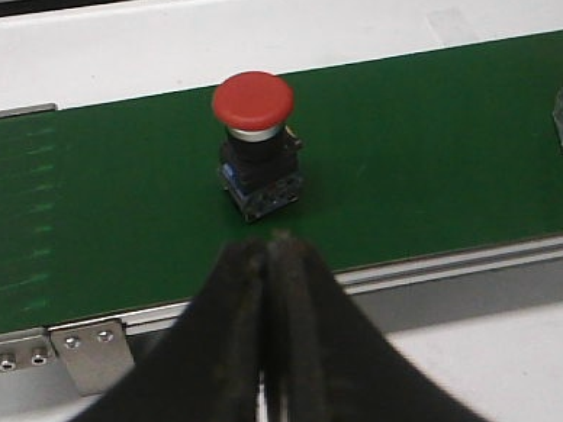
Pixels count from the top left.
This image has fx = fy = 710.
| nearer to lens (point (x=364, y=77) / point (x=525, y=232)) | Point (x=525, y=232). |
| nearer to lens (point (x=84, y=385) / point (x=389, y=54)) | Point (x=84, y=385). |
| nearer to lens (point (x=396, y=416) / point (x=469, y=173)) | Point (x=396, y=416). |
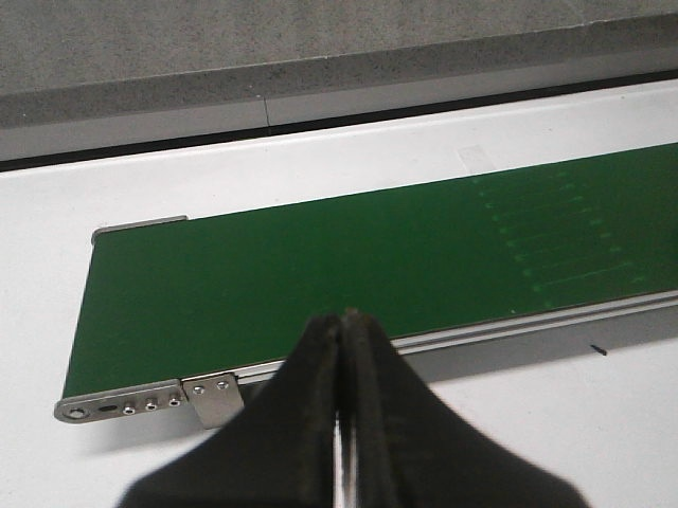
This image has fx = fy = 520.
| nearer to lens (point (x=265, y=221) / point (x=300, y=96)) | Point (x=265, y=221). |
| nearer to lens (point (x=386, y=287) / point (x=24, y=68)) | Point (x=386, y=287). |
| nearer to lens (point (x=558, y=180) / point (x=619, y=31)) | Point (x=558, y=180). |
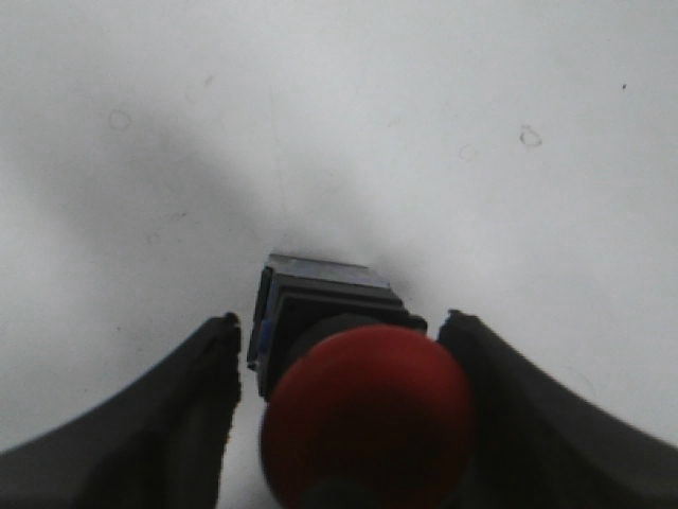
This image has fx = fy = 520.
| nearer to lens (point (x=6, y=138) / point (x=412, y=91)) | Point (x=6, y=138). |
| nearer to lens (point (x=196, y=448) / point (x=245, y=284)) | Point (x=196, y=448). |
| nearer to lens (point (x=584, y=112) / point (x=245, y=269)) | Point (x=245, y=269). |
